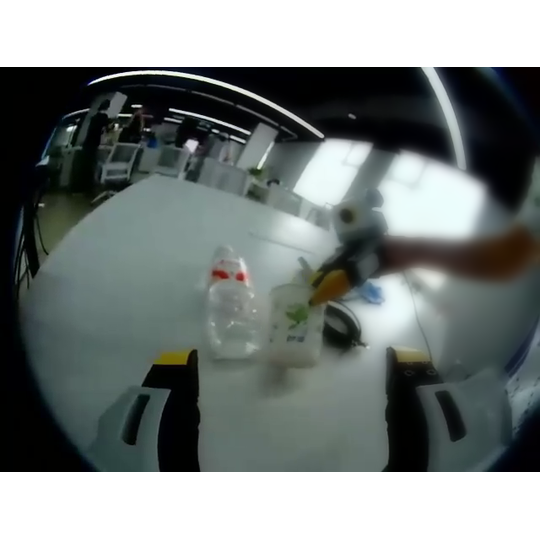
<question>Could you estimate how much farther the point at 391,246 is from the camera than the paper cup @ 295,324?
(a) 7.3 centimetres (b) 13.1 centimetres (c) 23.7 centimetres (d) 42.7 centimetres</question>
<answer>(a)</answer>
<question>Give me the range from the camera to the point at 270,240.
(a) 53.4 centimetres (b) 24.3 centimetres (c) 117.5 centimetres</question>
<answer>(a)</answer>
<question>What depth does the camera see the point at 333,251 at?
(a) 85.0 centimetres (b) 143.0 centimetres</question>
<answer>(a)</answer>
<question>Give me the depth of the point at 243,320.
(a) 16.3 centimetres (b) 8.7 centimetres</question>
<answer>(a)</answer>
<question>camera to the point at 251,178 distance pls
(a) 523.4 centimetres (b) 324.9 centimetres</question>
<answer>(b)</answer>
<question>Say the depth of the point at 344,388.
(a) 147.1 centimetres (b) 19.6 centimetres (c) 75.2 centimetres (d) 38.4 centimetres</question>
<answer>(b)</answer>
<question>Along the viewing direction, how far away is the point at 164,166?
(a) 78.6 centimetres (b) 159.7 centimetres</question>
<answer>(b)</answer>
